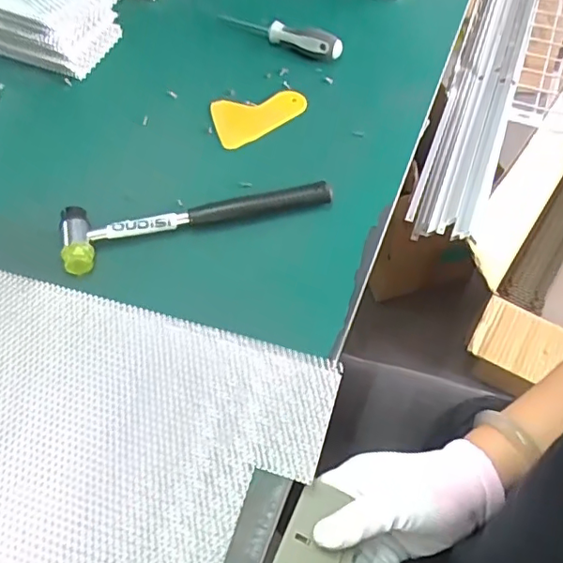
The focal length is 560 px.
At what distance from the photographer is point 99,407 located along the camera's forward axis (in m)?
0.417

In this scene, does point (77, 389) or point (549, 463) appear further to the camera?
point (77, 389)

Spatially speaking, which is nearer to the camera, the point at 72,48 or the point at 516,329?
the point at 72,48

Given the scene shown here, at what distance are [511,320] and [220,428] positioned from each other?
2.054 feet

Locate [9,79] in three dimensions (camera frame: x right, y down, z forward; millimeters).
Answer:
(-298, -222, 617)

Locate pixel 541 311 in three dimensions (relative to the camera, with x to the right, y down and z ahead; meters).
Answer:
(0.500, 0.057, 1.080)

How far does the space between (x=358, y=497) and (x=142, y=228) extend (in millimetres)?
285

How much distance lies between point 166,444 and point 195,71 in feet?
1.384

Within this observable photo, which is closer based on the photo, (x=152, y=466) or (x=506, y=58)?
(x=152, y=466)

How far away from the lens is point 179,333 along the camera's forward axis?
44.4cm

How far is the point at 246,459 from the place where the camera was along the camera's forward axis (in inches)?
15.82

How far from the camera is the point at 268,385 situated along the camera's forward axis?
1.408ft

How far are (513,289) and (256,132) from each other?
702mm

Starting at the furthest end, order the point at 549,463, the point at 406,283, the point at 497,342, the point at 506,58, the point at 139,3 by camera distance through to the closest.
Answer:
the point at 406,283, the point at 506,58, the point at 497,342, the point at 139,3, the point at 549,463

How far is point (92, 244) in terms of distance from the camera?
494 mm

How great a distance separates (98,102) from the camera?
1.978 ft

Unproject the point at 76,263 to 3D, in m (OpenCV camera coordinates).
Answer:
(-0.173, -0.015, 0.474)

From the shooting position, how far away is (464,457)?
1.313 feet

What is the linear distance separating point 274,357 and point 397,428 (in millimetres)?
187

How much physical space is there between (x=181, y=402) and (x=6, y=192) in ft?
1.033

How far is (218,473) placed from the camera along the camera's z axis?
0.396 m

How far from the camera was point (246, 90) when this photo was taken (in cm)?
61.4

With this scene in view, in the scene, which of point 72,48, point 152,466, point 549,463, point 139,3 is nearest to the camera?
point 549,463
